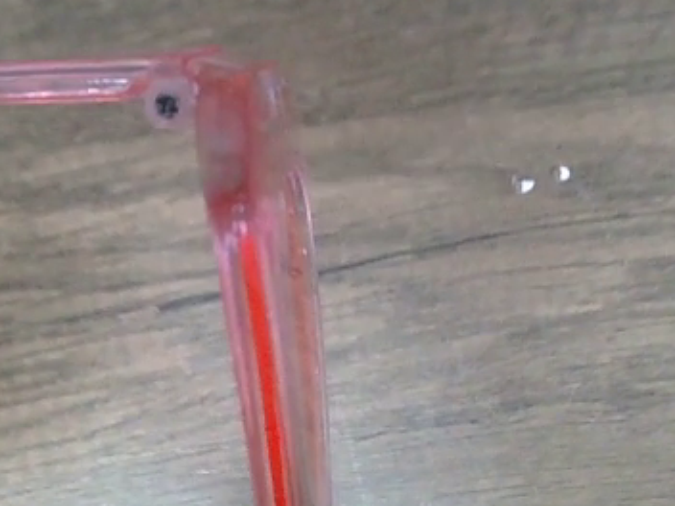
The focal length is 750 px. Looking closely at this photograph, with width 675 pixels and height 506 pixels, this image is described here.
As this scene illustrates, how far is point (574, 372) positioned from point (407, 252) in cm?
4.6

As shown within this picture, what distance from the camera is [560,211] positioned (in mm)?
162

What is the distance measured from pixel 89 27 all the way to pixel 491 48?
82mm

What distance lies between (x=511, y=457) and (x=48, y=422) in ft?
0.350

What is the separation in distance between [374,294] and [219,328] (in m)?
0.035

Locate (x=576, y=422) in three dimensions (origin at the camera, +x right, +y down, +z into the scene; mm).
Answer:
(53, 38, 171)

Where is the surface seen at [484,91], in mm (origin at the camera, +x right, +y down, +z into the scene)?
(30, -33, 157)

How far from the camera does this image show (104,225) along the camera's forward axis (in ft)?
0.521

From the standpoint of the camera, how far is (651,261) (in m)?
0.165

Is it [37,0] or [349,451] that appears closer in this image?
[37,0]

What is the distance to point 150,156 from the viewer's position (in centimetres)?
15.7

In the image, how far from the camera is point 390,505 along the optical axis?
17.3 centimetres

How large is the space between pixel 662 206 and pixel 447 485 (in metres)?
0.077

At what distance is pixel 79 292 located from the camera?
0.161m

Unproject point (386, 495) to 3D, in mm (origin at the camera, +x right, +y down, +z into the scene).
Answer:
(11, 57, 173)

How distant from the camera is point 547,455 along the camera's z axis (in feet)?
0.566

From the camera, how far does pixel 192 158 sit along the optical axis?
0.157 metres

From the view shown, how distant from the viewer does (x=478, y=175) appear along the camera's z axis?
160 mm

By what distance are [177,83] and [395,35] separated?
0.046 m
